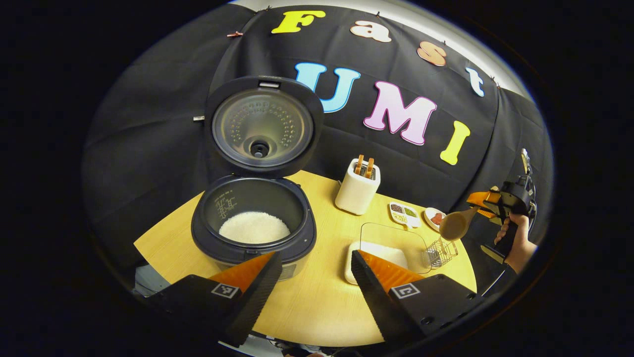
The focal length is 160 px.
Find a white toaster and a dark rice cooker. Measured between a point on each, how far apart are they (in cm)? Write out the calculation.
White toaster: at (357, 186), depth ≈ 51.9 cm
Dark rice cooker: at (253, 238), depth ≈ 32.5 cm
Difference in the image plane ≈ 31.2 cm
Depth difference = 51.9 − 32.5 = 19.4 cm
Straight-line distance = √(difference in the image plane² + depth difference²) = √(31.2² + 19.4²) = 36.7 cm
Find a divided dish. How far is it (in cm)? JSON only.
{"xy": [404, 212], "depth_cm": 64.6}
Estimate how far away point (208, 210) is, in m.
0.261
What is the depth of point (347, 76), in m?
0.605
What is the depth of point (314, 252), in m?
0.391
